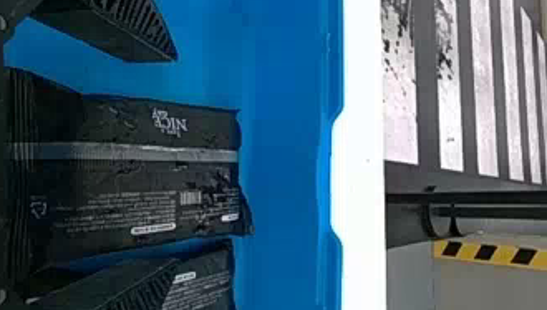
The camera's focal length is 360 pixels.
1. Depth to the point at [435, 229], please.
202 cm
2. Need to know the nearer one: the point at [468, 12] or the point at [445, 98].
the point at [445, 98]
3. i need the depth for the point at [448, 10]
259 cm
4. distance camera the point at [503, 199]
117 cm
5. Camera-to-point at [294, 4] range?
26 cm
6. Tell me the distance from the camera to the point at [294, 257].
24 cm
